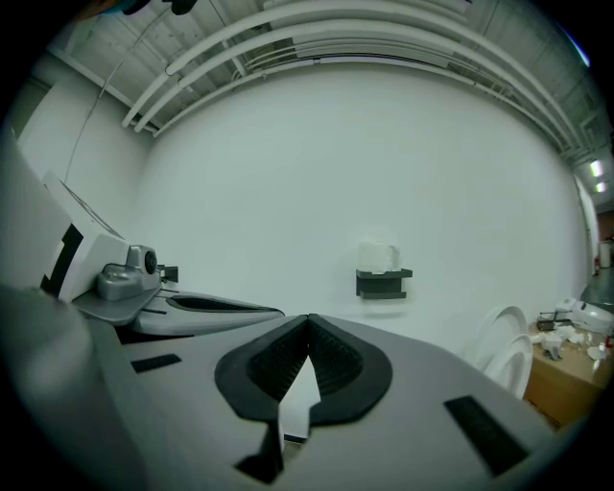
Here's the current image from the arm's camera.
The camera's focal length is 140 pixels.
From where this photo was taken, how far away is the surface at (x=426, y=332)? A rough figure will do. 43 cm
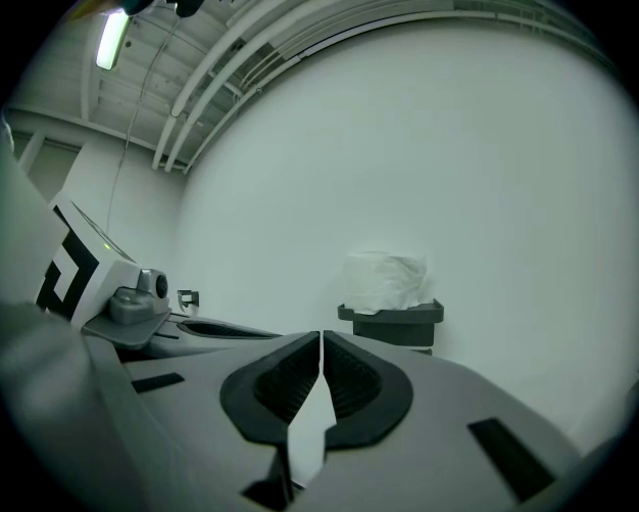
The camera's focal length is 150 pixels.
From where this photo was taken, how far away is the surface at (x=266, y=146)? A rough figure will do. 62 cm
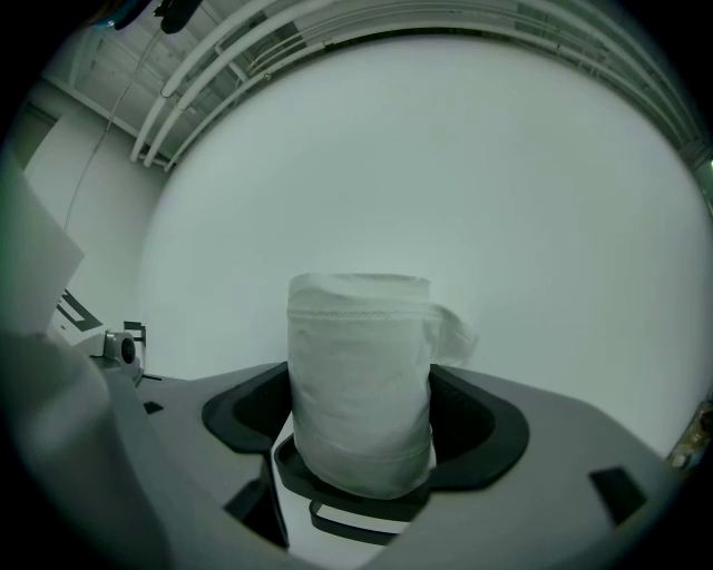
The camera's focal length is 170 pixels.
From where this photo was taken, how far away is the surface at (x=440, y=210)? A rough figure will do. 16 cm
